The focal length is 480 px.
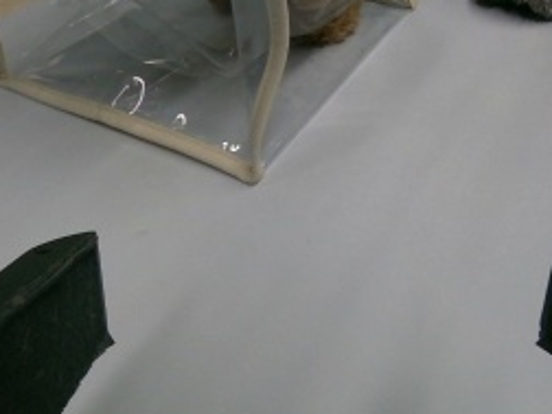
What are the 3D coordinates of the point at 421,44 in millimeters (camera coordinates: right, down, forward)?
(110, -122, 361)

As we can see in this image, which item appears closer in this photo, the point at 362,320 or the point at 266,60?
the point at 362,320

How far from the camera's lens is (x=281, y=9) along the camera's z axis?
0.212 m

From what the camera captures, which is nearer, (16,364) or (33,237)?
(16,364)

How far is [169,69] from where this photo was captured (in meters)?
0.338

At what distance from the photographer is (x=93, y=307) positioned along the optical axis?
0.283ft

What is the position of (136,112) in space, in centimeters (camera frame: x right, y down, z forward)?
(-8.8, -6.0, 30.4)

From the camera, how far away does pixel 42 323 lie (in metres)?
0.072

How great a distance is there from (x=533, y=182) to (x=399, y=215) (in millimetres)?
82

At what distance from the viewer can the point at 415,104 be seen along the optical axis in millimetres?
310

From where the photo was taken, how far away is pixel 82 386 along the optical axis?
0.601ft

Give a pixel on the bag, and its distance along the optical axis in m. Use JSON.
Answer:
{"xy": [147, 77], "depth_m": 0.331}

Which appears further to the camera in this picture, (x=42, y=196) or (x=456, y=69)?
(x=456, y=69)

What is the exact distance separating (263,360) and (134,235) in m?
0.092

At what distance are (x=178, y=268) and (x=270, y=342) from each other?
2.26 inches

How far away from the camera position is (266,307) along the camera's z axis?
0.208 meters

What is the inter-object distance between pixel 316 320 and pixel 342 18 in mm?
238

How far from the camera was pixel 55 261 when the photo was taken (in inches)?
3.10
